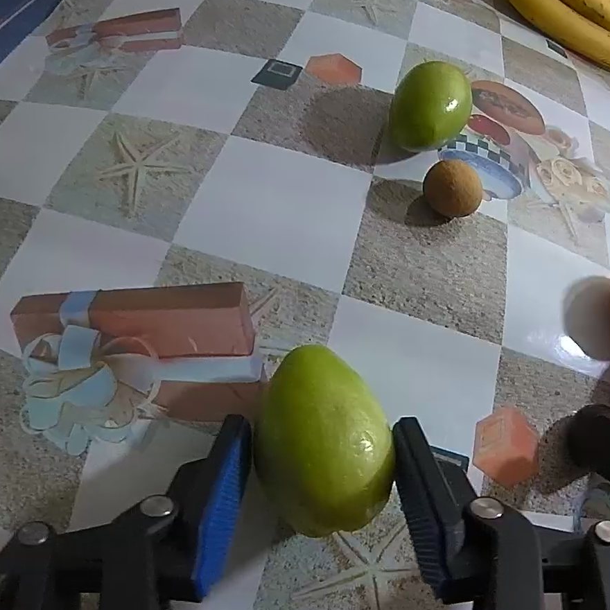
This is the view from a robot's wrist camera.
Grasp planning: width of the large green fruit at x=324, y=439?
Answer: 0.037 metres.
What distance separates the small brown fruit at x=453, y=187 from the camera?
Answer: 0.156 metres.
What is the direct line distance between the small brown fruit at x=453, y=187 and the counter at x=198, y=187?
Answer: 0.102 metres.
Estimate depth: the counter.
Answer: 0.163 metres.
